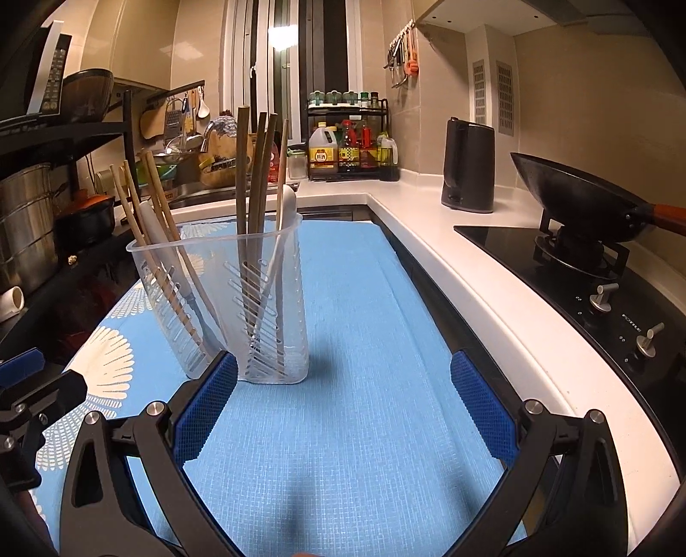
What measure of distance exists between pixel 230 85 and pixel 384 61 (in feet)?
2.807

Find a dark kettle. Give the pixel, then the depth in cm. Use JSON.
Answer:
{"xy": [470, 167], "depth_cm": 56.5}

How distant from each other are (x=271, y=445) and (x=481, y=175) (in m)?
0.700

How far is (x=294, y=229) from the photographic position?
0.179m

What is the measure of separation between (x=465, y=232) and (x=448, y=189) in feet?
0.814

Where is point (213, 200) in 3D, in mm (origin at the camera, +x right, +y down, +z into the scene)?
(-629, -396, 1132)

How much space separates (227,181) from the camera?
1.171 m

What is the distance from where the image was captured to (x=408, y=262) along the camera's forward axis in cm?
49.7

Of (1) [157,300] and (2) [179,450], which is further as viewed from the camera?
(1) [157,300]

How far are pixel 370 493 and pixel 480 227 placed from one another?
0.500 meters

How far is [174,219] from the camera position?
0.760 meters

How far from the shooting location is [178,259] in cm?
17.2

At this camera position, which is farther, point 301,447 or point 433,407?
point 433,407

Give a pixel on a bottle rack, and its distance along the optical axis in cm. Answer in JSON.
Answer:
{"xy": [352, 146], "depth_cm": 110.4}

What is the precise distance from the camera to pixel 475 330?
26.6 centimetres

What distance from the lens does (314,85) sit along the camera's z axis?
1.137 m

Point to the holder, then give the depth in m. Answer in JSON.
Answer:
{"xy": [223, 300], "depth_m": 0.195}

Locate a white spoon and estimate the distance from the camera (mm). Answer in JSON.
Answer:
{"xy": [288, 202], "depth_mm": 185}

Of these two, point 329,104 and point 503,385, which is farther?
point 329,104

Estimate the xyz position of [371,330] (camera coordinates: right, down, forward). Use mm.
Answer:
(34, 58, 306)

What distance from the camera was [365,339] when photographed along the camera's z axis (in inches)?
11.53

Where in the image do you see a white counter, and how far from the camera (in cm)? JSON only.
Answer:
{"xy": [493, 300], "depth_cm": 25.8}
